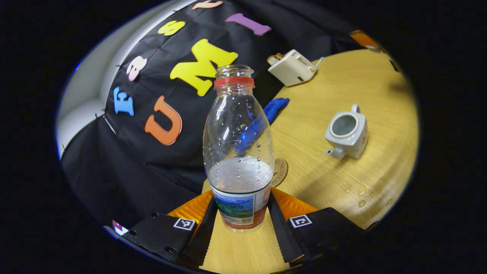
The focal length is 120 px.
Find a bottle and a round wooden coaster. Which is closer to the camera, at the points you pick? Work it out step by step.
Bottle: pixel (237, 137), depth ≈ 8.4 cm
Round wooden coaster: pixel (281, 166), depth ≈ 25.1 cm
Depths: 8.4 < 25.1
Closer to the camera: bottle
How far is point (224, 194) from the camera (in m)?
0.092
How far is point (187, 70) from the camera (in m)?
0.498
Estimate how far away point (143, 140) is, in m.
0.625
